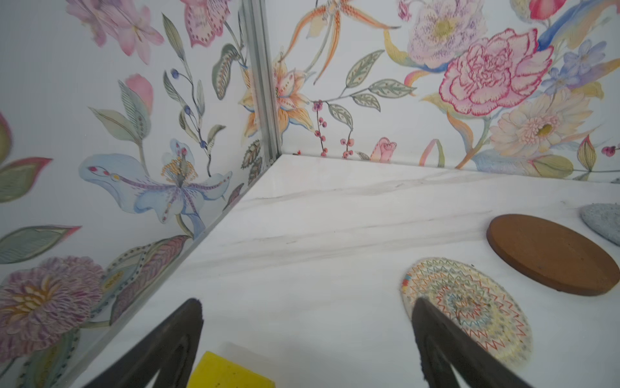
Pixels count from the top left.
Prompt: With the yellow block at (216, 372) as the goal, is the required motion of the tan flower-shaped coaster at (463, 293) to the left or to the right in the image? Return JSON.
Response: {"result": "left"}

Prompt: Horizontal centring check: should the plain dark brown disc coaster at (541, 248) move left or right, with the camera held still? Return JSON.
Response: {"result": "left"}

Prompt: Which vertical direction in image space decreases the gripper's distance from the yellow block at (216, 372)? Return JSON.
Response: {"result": "down"}

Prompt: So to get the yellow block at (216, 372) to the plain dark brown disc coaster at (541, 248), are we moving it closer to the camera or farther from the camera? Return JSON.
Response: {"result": "farther"}

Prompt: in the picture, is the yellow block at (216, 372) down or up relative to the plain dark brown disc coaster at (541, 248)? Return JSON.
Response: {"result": "down"}

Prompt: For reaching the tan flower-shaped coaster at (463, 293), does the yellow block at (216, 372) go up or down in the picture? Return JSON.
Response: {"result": "up"}

